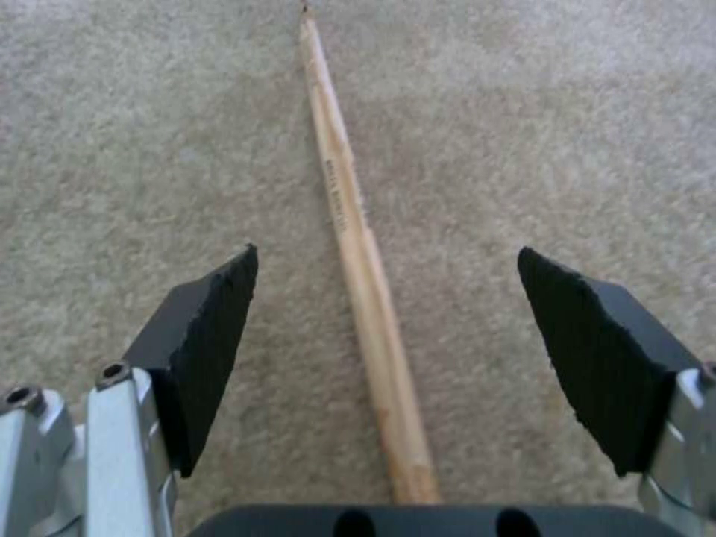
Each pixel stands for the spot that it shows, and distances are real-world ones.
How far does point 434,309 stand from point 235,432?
0.281 ft

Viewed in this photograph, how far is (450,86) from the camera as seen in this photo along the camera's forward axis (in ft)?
0.784

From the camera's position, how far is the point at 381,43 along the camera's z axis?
25.9cm

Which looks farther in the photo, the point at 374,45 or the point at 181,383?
the point at 374,45

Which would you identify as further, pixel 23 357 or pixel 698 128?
pixel 698 128

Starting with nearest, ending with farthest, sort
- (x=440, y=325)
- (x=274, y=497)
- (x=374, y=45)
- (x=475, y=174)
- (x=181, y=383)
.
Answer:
(x=181, y=383) < (x=274, y=497) < (x=440, y=325) < (x=475, y=174) < (x=374, y=45)

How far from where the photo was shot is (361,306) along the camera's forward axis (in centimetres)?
14.3

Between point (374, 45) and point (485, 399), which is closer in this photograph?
point (485, 399)

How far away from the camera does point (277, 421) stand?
12.9 centimetres

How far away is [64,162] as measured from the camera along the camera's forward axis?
180 mm

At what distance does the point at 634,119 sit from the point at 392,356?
22.5cm

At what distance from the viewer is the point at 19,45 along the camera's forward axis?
0.224 meters

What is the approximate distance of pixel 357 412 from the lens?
132 millimetres

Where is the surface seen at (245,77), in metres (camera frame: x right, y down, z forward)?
(-0.069, -0.088, 0.226)

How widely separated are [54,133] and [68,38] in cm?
7.6

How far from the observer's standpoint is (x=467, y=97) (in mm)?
235

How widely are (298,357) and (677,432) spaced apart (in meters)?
0.110

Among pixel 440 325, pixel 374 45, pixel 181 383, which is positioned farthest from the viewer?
pixel 374 45

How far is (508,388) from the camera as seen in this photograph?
140 mm

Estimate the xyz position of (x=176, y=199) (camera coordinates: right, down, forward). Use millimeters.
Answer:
(-86, -24, 174)

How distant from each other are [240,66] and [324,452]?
0.623 feet

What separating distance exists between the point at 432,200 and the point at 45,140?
7.86 inches

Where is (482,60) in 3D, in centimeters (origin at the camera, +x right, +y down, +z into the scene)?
(8.9, -11.1, 26.0)
